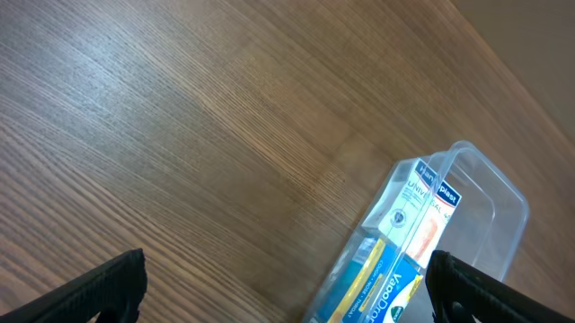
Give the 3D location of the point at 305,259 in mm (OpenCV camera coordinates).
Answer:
(20, 113, 338)

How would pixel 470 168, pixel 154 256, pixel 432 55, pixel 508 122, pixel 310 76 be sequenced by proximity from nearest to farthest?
pixel 154 256
pixel 470 168
pixel 310 76
pixel 432 55
pixel 508 122

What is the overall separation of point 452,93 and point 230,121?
342mm

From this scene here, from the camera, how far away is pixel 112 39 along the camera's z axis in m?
0.287

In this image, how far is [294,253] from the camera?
0.334m

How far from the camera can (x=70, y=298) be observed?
0.064 m

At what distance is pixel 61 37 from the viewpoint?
27.2cm

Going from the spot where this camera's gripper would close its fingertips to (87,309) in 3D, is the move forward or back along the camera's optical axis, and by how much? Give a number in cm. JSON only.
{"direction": "back", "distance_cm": 2.6}

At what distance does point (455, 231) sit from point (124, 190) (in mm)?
428

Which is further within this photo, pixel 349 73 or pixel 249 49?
pixel 349 73

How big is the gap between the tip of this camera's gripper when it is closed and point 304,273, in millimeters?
259

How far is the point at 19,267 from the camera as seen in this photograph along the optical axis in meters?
0.248

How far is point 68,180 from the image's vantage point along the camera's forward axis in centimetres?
26.5

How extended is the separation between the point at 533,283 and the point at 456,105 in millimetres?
319

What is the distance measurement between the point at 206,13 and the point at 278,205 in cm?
22.9

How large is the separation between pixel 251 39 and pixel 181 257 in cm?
25.0

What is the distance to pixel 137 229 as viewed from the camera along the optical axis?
0.281 meters

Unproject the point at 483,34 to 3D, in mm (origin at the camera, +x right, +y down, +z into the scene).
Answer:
(318, -209, 470)

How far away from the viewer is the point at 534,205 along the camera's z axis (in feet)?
1.600

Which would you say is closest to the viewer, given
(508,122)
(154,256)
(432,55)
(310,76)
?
(154,256)

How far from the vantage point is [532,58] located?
17.92 inches

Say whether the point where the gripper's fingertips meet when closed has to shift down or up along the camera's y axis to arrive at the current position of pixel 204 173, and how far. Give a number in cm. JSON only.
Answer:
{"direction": "up", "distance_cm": 2.2}

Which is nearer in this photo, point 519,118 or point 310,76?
point 310,76

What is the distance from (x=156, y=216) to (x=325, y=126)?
0.215 m

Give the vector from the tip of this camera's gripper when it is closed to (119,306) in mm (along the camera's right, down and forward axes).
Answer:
(-48, 8, -13)

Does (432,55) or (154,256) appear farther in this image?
(432,55)

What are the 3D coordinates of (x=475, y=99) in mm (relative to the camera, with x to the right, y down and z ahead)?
(298, -101, 460)
